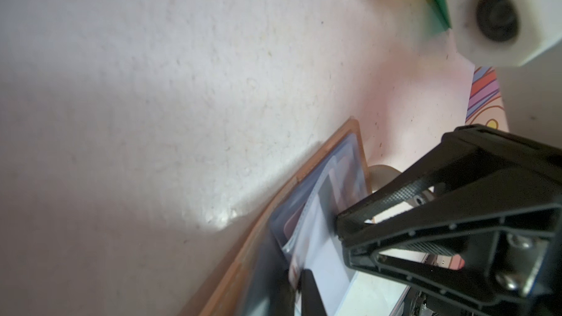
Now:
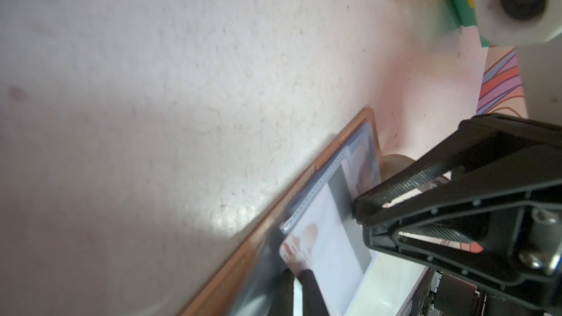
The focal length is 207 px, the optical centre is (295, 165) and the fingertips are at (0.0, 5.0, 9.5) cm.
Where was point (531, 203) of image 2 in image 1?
[505, 228]
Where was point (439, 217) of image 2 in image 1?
[417, 239]
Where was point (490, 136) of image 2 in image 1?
[470, 154]
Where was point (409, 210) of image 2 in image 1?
[387, 232]
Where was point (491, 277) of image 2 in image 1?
[468, 297]
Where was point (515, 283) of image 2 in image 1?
[491, 303]
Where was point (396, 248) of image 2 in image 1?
[376, 268]
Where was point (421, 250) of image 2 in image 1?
[400, 270]
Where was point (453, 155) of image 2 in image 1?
[433, 172]
